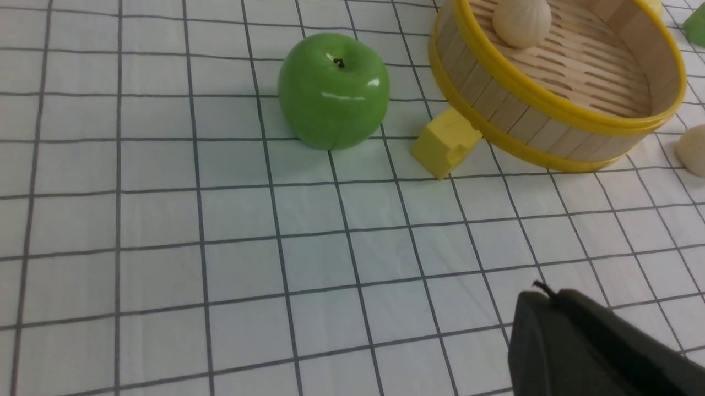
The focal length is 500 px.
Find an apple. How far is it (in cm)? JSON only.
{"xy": [334, 77], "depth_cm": 32.0}
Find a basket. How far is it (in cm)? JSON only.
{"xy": [618, 80], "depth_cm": 46.3}
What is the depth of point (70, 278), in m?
0.283
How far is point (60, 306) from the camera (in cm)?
27.4
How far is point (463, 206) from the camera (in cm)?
38.2
